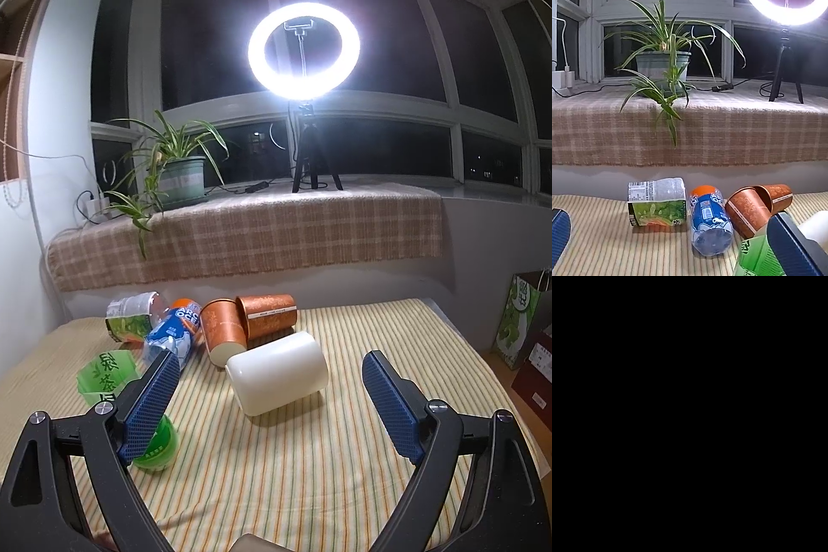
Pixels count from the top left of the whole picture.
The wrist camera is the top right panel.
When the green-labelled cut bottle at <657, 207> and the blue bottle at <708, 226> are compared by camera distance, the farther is the green-labelled cut bottle.
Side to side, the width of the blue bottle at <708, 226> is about 6 centimeters.
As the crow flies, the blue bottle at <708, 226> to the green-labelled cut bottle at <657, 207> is 9 centimeters.
